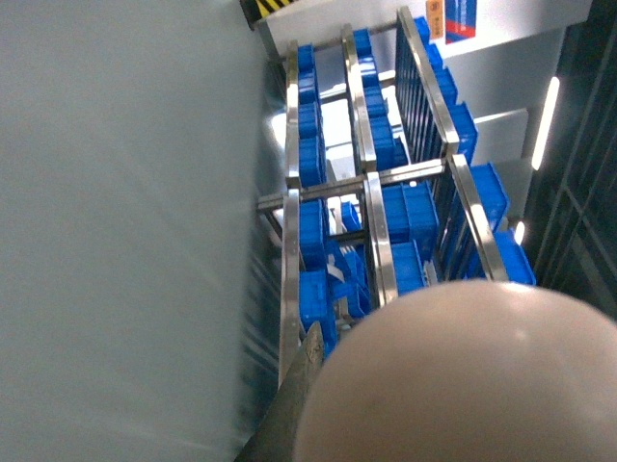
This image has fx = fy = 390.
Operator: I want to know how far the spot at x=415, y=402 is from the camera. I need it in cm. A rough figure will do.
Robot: 7 cm
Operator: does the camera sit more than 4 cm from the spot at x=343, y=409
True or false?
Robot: True
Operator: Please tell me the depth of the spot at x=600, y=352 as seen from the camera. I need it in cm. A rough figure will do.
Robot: 7 cm
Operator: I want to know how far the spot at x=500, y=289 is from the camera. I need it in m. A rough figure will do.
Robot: 0.09 m
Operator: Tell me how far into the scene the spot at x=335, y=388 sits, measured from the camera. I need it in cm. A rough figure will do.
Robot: 8 cm
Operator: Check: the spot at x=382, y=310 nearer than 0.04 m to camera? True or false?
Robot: False
